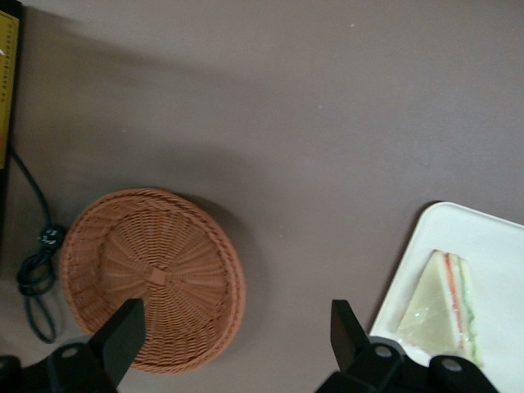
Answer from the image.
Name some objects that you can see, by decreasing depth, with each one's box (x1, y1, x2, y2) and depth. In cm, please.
black coiled cable: [8, 146, 66, 343]; 55.9 cm
brown wicker basket: [61, 188, 246, 373]; 50.3 cm
wrapped triangle sandwich: [397, 250, 481, 366]; 47.0 cm
white square plate: [370, 202, 524, 393]; 44.3 cm

